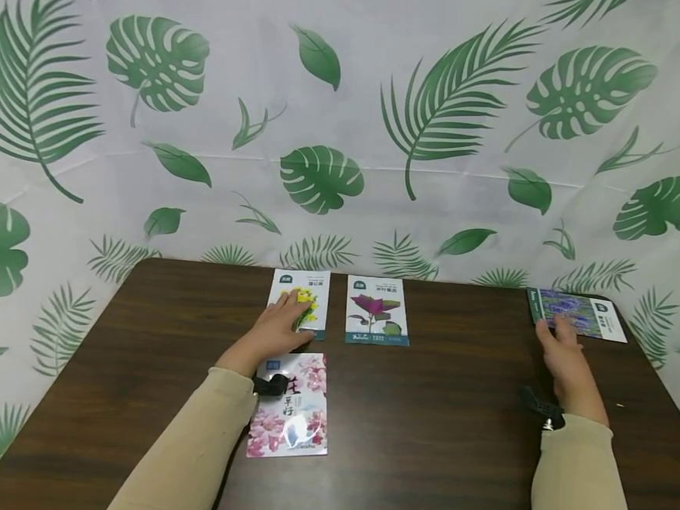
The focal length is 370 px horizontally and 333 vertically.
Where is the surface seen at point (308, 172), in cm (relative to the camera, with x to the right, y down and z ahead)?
(-5.4, -15.8, 64.5)

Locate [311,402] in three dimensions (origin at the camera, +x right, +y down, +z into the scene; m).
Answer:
(-0.045, 0.255, 0.571)

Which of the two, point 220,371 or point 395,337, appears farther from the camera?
point 395,337

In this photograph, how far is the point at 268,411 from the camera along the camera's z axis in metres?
0.556

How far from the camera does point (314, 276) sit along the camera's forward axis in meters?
0.766

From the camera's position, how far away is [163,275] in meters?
0.762

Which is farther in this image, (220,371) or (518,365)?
(518,365)

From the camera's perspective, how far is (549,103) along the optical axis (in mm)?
533

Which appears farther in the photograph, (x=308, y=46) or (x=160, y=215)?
(x=160, y=215)

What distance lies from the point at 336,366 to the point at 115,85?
58.6 centimetres

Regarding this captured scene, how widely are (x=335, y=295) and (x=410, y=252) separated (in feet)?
0.596

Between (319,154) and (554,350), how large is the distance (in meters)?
0.515

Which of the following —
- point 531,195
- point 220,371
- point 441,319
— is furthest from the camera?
point 441,319

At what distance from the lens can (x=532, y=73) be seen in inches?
19.90

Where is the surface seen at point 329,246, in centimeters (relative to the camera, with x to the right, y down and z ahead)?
(-2.0, -1.9, 75.8)

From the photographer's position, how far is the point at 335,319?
692 mm

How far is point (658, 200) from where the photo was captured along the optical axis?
2.045ft

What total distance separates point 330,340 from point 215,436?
25.9cm

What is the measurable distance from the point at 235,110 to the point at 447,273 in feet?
1.733

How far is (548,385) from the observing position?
60.3cm

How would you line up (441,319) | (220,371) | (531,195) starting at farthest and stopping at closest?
(441,319) > (531,195) > (220,371)

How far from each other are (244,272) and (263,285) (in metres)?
0.063

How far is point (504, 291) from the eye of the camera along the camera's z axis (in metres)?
0.793
